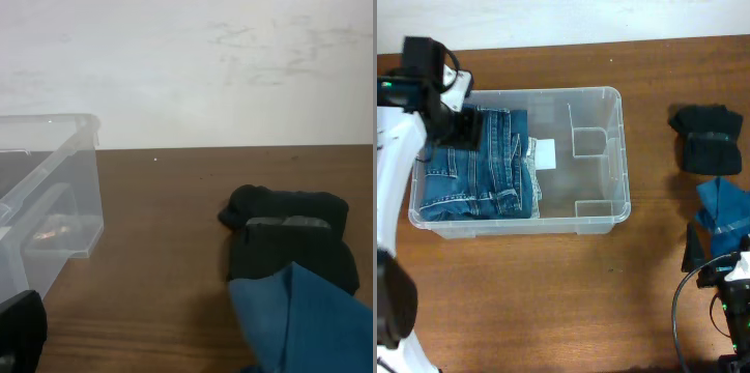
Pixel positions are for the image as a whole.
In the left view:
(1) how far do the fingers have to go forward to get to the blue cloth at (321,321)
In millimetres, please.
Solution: 79 mm
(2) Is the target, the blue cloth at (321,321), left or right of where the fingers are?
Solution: right
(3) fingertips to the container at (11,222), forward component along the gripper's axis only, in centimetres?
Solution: 12.5 cm
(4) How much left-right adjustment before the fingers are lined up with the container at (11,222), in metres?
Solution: left: 0.133 m
